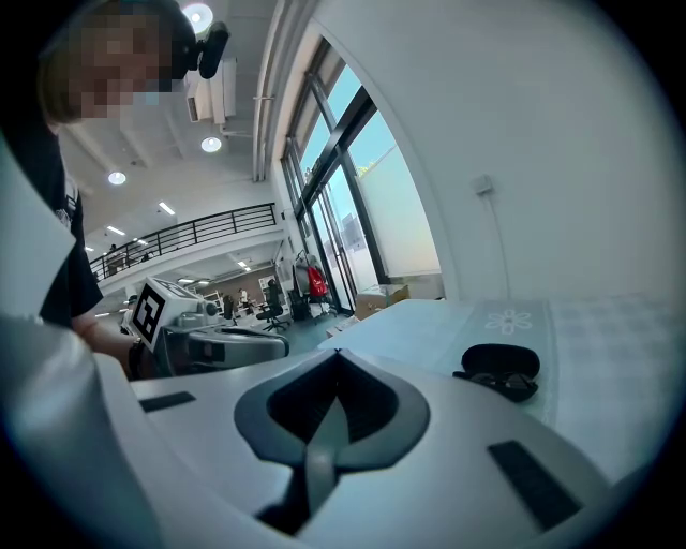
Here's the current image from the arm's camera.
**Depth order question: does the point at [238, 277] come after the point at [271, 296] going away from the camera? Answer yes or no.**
Yes.

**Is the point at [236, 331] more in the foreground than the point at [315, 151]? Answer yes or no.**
Yes.

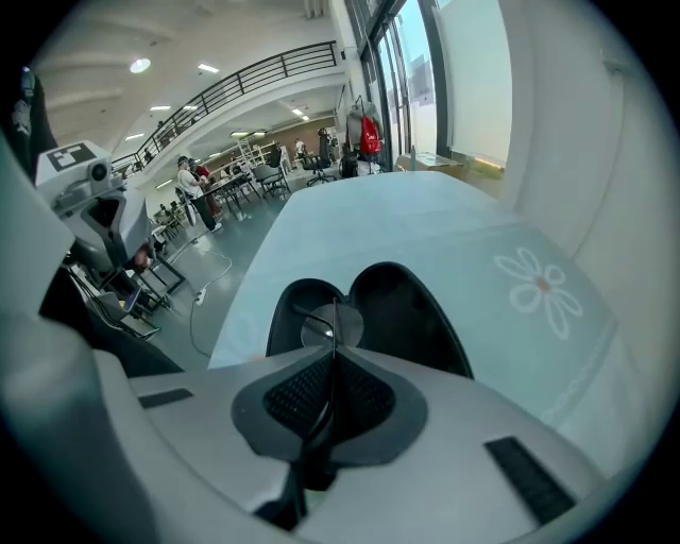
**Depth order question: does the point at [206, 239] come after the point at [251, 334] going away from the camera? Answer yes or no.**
Yes.

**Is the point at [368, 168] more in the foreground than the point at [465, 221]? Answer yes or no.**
No.

